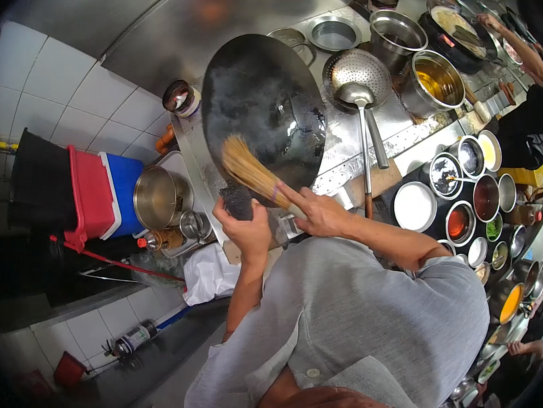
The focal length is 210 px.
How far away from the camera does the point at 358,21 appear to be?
66.3cm

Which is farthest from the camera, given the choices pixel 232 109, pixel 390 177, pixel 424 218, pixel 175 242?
pixel 175 242

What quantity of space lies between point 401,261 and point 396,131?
542 millimetres

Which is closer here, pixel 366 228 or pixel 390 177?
pixel 366 228

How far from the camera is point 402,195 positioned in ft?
1.897

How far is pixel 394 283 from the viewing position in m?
0.221

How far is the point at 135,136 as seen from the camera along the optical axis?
3.459 feet

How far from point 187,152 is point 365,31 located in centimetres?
100.6

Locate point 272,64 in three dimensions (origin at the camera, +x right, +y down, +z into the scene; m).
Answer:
(0.002, -0.378, 0.476)

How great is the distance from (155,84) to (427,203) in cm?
120.4

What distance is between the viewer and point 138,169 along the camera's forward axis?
104.6cm

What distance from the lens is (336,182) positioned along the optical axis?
727 mm

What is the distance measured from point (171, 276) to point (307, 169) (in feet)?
4.400

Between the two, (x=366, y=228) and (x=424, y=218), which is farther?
(x=424, y=218)

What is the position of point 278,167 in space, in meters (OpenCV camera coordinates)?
(0.020, -0.110, 0.624)

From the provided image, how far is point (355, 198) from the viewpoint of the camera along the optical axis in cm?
67.1

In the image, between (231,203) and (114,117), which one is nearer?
(231,203)

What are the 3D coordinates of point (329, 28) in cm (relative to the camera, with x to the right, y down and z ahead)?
(26.5, -79.2, 66.8)

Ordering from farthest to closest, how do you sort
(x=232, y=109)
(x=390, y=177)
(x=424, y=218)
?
(x=390, y=177) → (x=424, y=218) → (x=232, y=109)

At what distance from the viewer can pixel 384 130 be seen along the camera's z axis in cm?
67.2

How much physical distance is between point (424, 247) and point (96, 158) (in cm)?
134.9

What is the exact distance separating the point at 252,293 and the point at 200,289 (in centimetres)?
83.8

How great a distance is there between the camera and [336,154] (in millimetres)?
719
